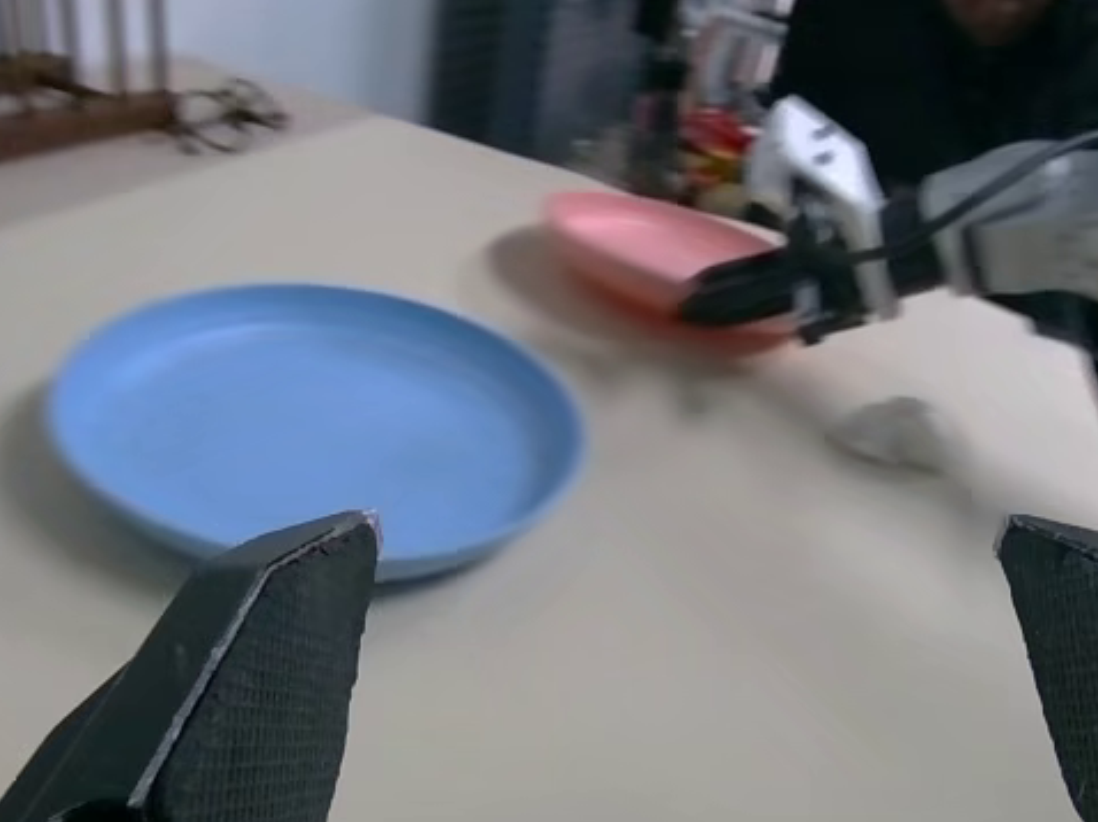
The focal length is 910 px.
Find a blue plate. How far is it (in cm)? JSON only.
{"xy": [228, 416], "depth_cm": 34.7}
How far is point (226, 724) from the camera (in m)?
0.07
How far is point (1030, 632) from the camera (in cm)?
9.7
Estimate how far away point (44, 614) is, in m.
0.26
